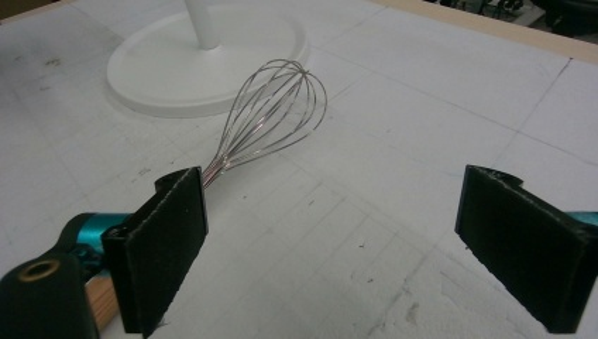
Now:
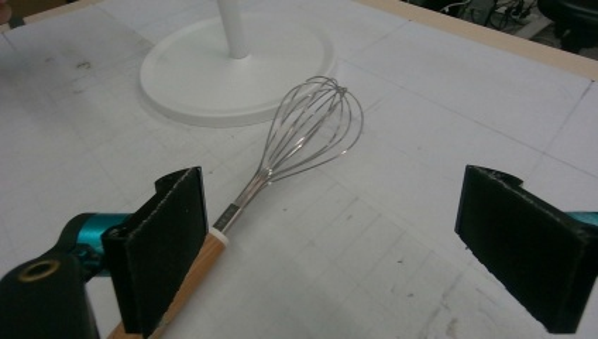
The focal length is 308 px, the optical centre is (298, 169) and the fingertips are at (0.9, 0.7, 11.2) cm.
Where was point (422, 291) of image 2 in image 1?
[383, 276]
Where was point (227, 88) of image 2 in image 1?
[194, 78]
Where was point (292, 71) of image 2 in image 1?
[262, 59]
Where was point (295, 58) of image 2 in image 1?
[264, 46]
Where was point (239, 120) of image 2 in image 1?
[202, 109]
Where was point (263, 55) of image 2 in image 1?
[233, 45]
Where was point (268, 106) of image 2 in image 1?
[234, 94]
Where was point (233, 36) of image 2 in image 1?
[201, 27]
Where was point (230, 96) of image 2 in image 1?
[196, 86]
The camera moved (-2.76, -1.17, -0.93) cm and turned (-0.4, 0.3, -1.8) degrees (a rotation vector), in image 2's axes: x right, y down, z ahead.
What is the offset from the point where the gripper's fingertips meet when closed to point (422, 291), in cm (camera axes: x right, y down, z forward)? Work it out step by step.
Match in image 1: (383, 276)
Lens distortion: small
Corrected for the turn = (383, 276) rotated by (0.4, -0.3, 1.8) degrees = (378, 276)
Parallax in x = 378 - 422 = -44 px
Pixels from centre = 378 - 298 = 80 px
Depth = (focal length * move right - pixels from centre * move ahead) / parallax = (308 * (-2.76) - 80 * (-0.93)) / (-44) = (-850.08 - (-74.4)) / (-44) = -775.68 / (-44) = 17.6 cm
Right of the camera = (x - centre x) * depth / focal length = (422 - 298) * 17.6 / 308 = 7.1 cm
Down from the camera = (y - centre y) * depth / focal length = (291 - 169) * 17.6 / 308 = 7.0 cm
Offset = (right, down, depth) - fingertips = (7.1, 7.0, 17.6) - (0.9, 0.7, 11.2) = (6.2, 6.3, 6.4) cm
Is that point where the fingertips would close? no
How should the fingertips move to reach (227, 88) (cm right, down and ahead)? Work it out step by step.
Match in image 1: (194, 78)
Lens distortion: small
Corrected for the turn = (194, 78) rotated by (0.4, -0.3, 1.8) degrees = (195, 72)
Parallax in x = 195 - 227 = -32 px
Pixels from centre = 195 - 298 = -103 px
Depth = (focal length * move right - pixels from centre * move ahead) / parallax = (308 * (-2.76) - (-103) * (-0.93)) / (-32) = (-850.08 - 95.79) / (-32) = -945.87 / (-32) = 29.6 cm
Right of the camera = (x - centre x) * depth / focal length = (227 - 298) * 29.6 / 308 = -6.8 cm
Down from the camera = (y - centre y) * depth / focal length = (88 - 169) * 29.6 / 308 = -7.8 cm
Offset = (right, down, depth) - fingertips = (-6.8, -7.8, 29.6) - (0.9, 0.7, 11.2) = (-7.7, -8.5, 18.4) cm
Is that point where the fingertips would close? no
